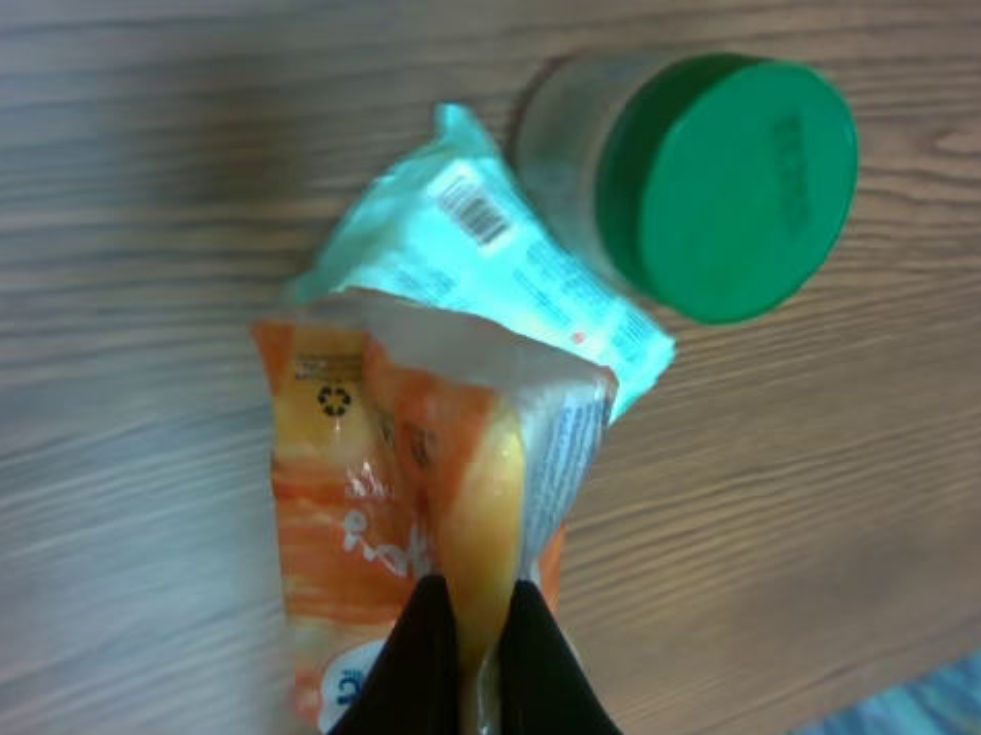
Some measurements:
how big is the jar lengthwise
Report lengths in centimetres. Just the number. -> 9.4
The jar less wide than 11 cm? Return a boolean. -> true
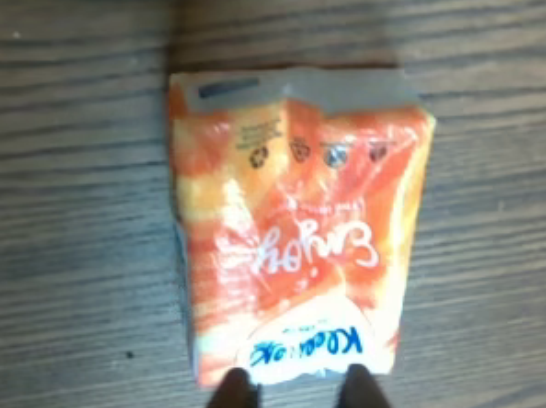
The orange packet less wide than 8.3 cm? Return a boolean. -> true
